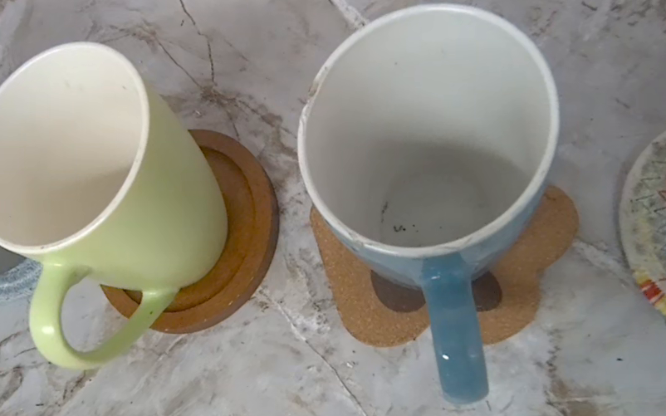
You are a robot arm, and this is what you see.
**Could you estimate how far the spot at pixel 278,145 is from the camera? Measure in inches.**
Roughly 12.6 inches

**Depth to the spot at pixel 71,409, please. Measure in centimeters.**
Roughly 29.3 centimeters

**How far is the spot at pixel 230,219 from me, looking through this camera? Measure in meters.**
Roughly 0.300 meters

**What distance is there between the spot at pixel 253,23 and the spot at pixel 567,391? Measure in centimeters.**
Roughly 26.0 centimeters

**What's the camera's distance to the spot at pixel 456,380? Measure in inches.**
Roughly 6.8 inches

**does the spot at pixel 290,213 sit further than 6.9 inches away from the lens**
Yep

